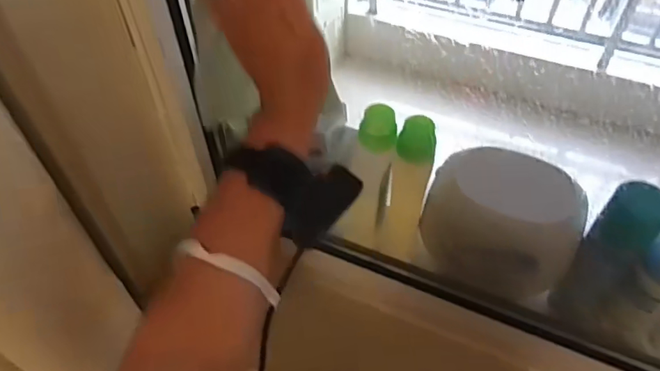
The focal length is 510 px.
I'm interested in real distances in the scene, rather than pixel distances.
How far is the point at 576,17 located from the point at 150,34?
2.182 metres

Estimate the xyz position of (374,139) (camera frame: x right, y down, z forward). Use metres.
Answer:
(0.048, -0.050, 0.547)

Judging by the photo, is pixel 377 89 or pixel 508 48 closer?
pixel 508 48

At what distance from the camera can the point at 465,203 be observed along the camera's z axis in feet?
1.767

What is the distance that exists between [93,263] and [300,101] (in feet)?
0.689

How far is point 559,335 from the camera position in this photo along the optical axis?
0.575 metres

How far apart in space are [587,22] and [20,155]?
2.334 metres

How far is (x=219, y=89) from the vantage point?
47.4cm

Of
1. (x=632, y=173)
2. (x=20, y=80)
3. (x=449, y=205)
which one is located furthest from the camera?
(x=632, y=173)

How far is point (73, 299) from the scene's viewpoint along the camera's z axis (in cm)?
39.0

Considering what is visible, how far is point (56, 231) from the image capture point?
35.9 cm

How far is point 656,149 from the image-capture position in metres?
2.368

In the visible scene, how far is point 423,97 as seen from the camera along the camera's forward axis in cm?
282.6

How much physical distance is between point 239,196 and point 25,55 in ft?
0.600

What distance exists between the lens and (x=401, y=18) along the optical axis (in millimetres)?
2590

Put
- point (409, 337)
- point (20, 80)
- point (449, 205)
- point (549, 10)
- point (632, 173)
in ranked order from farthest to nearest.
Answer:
point (632, 173)
point (549, 10)
point (409, 337)
point (449, 205)
point (20, 80)

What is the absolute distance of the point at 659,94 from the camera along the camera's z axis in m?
2.217

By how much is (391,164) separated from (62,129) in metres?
0.323

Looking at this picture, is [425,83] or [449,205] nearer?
[449,205]

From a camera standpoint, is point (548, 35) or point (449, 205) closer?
point (449, 205)

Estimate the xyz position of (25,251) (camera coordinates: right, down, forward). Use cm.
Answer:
(-20.5, 4.4, 34.1)

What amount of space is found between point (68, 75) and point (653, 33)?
236.5cm

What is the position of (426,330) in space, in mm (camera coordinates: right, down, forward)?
(116, 175, 609)
